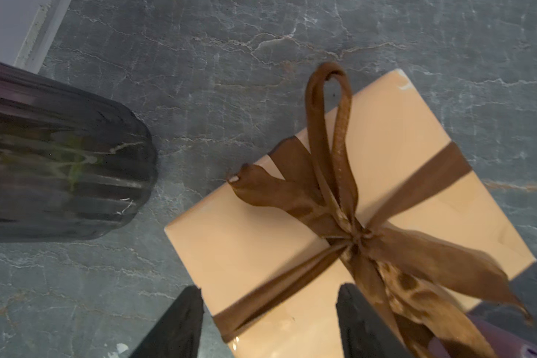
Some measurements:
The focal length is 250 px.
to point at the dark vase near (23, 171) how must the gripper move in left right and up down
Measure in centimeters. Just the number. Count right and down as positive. [-11.4, -3.1]
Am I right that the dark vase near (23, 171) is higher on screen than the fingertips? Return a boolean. True
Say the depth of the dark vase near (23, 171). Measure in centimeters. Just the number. 11.6
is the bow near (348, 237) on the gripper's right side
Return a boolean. True
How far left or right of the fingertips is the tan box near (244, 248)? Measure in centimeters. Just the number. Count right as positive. -1.2
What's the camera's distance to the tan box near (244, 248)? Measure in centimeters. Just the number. 14.2
